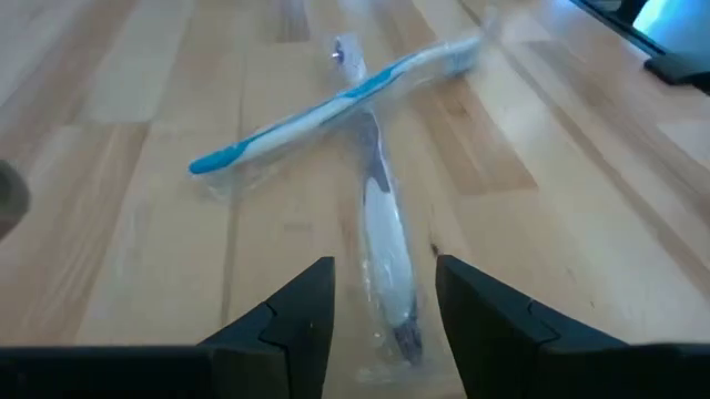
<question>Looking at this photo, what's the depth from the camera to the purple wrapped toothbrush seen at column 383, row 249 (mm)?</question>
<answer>135 millimetres</answer>
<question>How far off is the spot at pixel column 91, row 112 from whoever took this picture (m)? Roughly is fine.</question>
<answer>0.19 metres</answer>
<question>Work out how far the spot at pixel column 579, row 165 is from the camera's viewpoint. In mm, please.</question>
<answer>170 millimetres</answer>
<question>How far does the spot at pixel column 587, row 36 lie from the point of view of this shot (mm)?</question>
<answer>267 millimetres</answer>
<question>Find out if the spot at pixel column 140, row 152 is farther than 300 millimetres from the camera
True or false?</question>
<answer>False</answer>
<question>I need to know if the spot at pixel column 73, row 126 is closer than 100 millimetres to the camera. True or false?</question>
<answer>False</answer>
